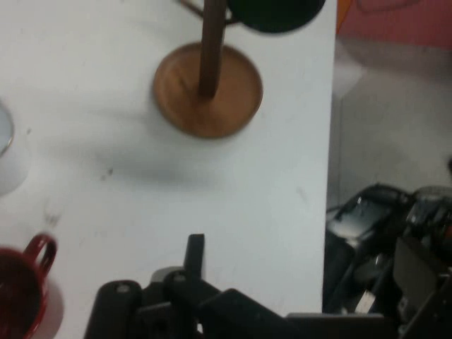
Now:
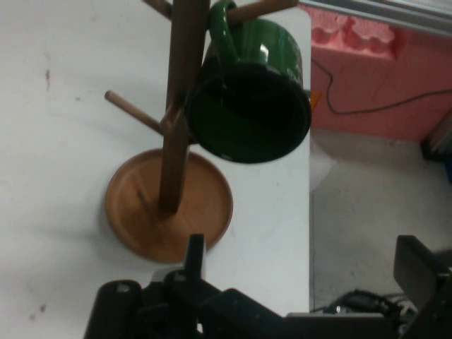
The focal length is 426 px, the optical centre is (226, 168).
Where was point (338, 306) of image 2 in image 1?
[360, 198]
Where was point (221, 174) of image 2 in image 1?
[253, 64]
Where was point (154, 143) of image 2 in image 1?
[193, 36]
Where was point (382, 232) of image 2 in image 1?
[408, 137]
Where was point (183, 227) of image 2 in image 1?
[219, 110]
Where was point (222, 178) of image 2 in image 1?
[253, 68]
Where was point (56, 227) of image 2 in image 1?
[113, 109]
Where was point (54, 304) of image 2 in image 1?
[118, 168]
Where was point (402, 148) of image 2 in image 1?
[435, 56]
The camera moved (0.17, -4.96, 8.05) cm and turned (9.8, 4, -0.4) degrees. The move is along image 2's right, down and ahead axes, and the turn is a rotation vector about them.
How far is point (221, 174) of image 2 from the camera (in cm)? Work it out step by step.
In image 1: (253, 64)
Lens distortion: small
With the camera's turn undone = (253, 64) rotated by (-9.8, -4, 0.4) degrees = (223, 139)
Disparity in y = 139 - 174 = -35 px
Pixels from centre = 139 - 168 = -29 px
Depth = (focal length * move down - pixels from centre * move ahead) / disparity = (426 * (-4.96) - (-29) * 8.05) / (-35) = (-2112.96 - (-233.45)) / (-35) = -1879.51 / (-35) = 53.7 cm
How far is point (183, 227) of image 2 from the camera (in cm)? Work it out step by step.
In image 1: (219, 110)
Lens distortion: small
With the camera's turn undone = (219, 110) rotated by (-9.8, -4, 0.4) degrees = (189, 183)
Disparity in y = 183 - 227 = -44 px
Pixels from centre = 183 - 168 = 15 px
Depth = (focal length * move down - pixels from centre * move ahead) / disparity = (426 * (-4.96) - 15 * 8.05) / (-44) = (-2112.96 - 120.75) / (-44) = -2233.71 / (-44) = 50.8 cm
